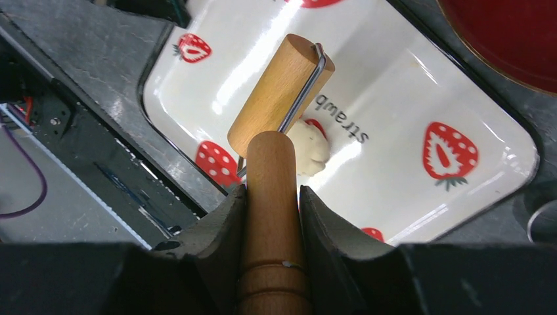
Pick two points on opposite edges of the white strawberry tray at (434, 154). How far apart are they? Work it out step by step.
Real size ≈ 39.0 cm
Edge pixels: (165, 44), (533, 173)
Apparent size = √((533 − 165)² + (173 − 44)²) = 390 px
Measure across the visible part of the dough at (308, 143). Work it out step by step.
Real size ≈ 5.5 cm
Edge pixels: (303, 121), (316, 172)
Apparent size = √((316 − 303)² + (172 − 121)²) = 53 px
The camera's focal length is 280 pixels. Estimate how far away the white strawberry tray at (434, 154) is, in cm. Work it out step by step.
Depth = focal length × real size ÷ apparent size = 280 × 39.0 ÷ 390 = 28.0 cm
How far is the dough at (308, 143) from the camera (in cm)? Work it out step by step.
Depth = focal length × real size ÷ apparent size = 280 × 5.5 ÷ 53 = 29.1 cm
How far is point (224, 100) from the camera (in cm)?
32.1
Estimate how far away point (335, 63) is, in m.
0.272
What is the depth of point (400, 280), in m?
0.033
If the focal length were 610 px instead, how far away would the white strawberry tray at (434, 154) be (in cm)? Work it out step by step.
Depth = focal length × real size ÷ apparent size = 610 × 39.0 ÷ 390 = 61.0 cm
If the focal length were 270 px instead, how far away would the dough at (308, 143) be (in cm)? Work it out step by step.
Depth = focal length × real size ÷ apparent size = 270 × 5.5 ÷ 53 = 28.0 cm
